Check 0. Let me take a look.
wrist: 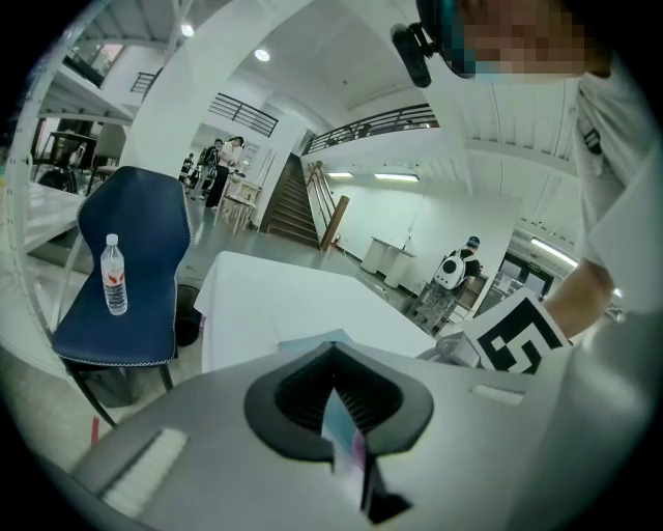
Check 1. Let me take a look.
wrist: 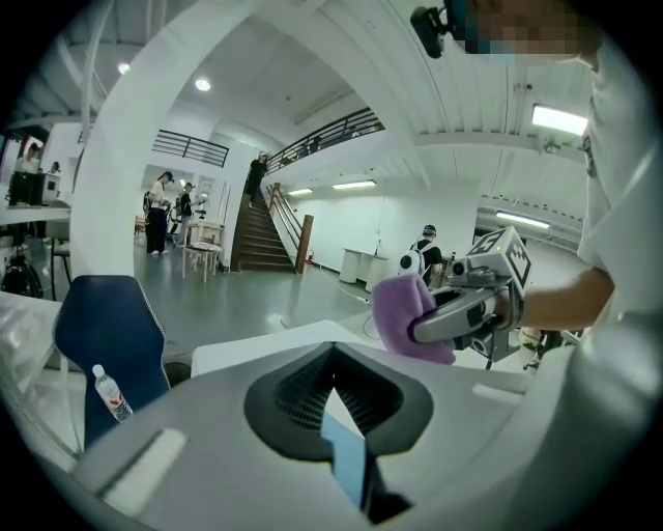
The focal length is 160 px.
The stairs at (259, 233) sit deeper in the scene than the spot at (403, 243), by 0.6 metres.
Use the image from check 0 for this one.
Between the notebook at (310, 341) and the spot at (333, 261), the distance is 2.7 metres.
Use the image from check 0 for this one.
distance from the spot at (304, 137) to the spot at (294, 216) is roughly 4.4 metres
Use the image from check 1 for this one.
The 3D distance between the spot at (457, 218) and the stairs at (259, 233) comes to 4.2 metres.
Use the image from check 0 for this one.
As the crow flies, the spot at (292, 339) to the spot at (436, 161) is 3.5 metres.
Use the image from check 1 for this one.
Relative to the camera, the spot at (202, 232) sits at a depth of 2.2 metres.
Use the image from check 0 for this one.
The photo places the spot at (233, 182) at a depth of 2.2 metres.
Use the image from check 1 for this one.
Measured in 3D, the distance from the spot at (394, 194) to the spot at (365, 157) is 1.1 metres.
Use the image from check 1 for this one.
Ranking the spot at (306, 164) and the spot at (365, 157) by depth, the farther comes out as the spot at (306, 164).
